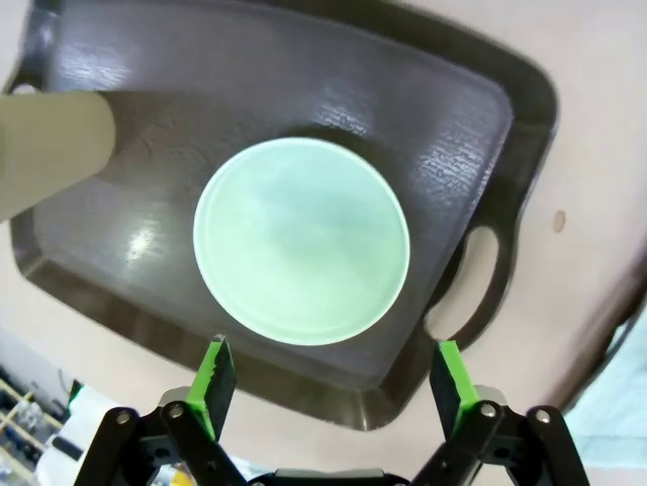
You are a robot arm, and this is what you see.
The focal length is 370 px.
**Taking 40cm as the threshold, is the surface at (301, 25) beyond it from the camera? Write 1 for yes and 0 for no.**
0

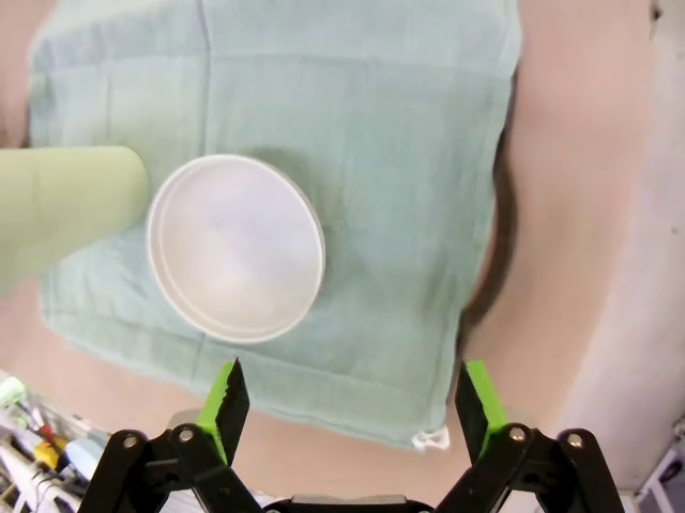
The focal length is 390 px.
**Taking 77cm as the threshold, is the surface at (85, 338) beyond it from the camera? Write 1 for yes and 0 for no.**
0

